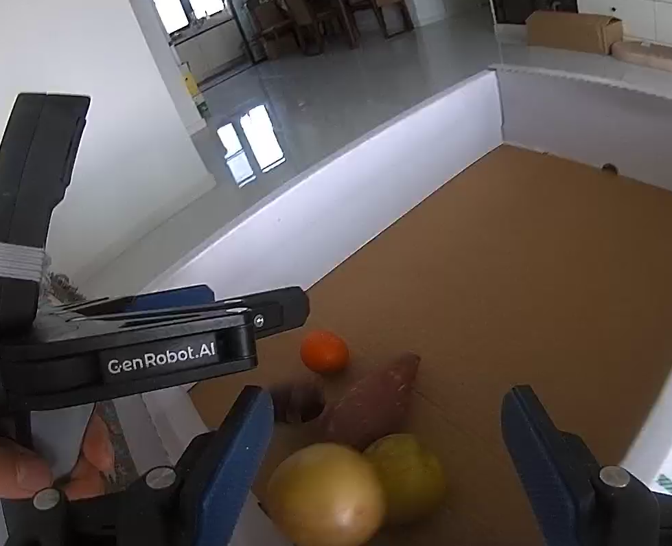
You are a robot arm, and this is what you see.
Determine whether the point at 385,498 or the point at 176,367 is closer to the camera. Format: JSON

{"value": "point at 176,367"}

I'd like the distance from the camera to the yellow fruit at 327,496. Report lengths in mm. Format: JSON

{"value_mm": 158}

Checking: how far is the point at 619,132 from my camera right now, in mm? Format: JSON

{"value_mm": 326}

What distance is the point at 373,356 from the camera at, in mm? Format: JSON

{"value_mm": 295}

